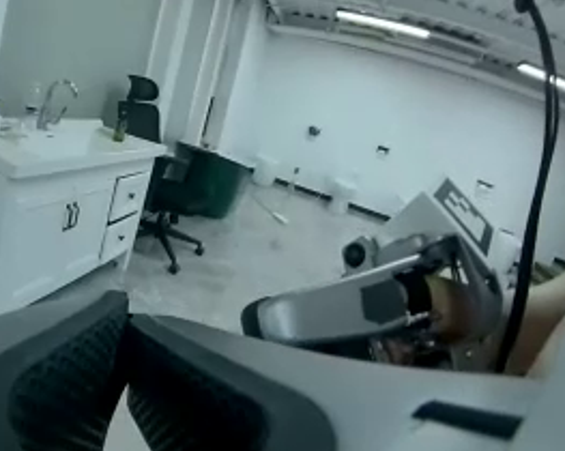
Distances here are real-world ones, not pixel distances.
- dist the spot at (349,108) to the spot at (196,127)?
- approx 2915 mm
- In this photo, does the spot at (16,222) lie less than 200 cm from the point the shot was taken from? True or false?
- True
